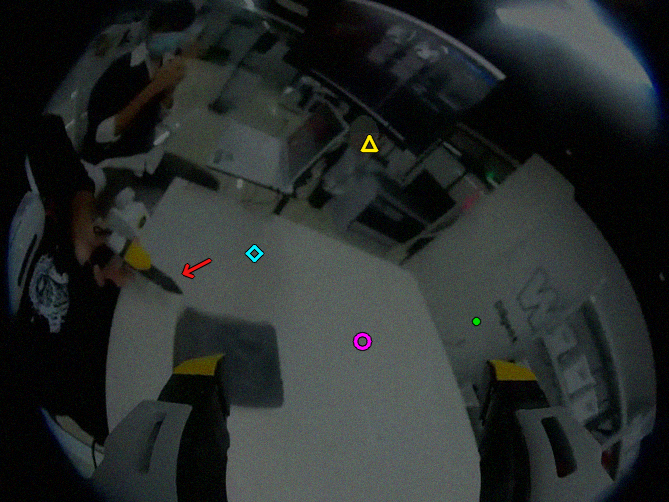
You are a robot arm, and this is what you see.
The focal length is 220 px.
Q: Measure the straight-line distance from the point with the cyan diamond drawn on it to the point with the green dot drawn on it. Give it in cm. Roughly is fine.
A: Around 254 cm, point to point.
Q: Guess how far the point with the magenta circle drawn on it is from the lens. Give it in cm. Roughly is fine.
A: The depth is 63 cm.
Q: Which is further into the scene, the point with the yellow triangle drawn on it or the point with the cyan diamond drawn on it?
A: The point with the yellow triangle drawn on it sits farther back.
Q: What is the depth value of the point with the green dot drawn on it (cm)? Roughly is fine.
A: I'd say 224 cm.
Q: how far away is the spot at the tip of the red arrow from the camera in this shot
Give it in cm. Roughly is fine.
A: Roughly 38 cm from the viewpoint.
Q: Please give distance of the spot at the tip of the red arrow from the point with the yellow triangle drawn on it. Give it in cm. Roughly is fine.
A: Roughly 290 cm.
